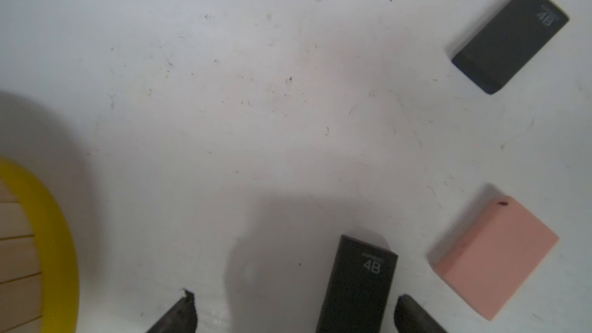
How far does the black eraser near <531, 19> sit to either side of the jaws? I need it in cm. 11.1 cm right to line up with the black eraser near <531, 19>.
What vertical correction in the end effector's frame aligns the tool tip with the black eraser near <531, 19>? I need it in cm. The gripper's vertical error to the black eraser near <531, 19>, expressed in its own frame, is 9.9 cm up.
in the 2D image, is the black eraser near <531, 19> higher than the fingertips Yes.
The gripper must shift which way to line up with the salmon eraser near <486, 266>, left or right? Pretty sure it's right.
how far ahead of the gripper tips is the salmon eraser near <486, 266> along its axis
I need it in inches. Approximately 0.4 in.
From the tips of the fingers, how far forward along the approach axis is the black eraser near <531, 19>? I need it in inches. Something like 2.5 in.
